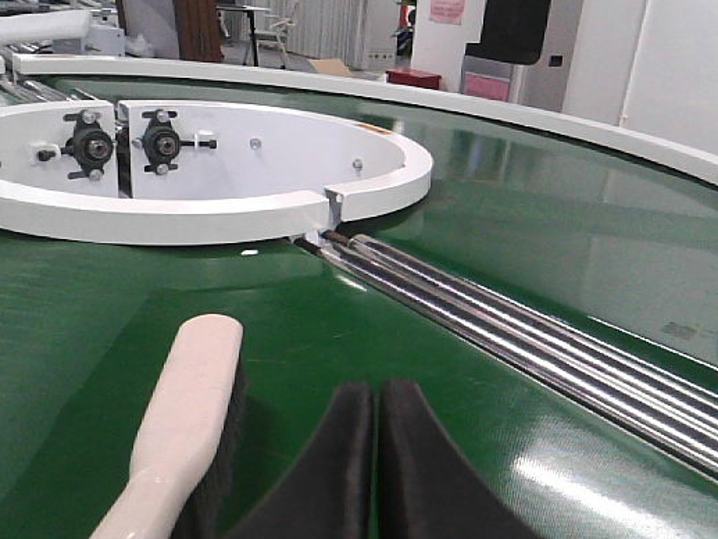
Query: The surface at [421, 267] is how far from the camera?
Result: I'd say 68 centimeters.
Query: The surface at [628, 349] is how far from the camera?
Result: I'd say 55 centimeters.
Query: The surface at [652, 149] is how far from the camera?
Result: I'd say 124 centimeters.
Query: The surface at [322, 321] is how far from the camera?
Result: I'd say 54 centimeters.
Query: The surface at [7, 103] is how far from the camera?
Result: I'd say 121 centimeters.
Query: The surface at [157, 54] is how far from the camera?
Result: I'd say 221 centimeters.
